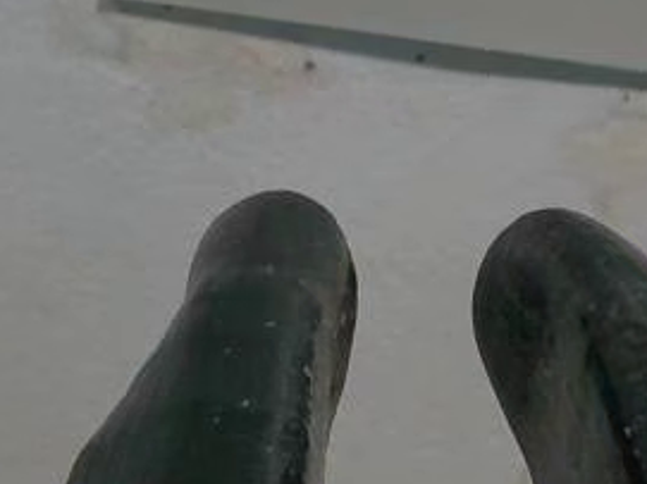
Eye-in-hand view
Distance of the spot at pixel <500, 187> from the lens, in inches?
The depth of the spot at pixel <500, 187> is 19.0 inches.
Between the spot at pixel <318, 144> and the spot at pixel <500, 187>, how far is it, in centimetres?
The spot at pixel <500, 187> and the spot at pixel <318, 144> sit about 9.9 centimetres from each other.
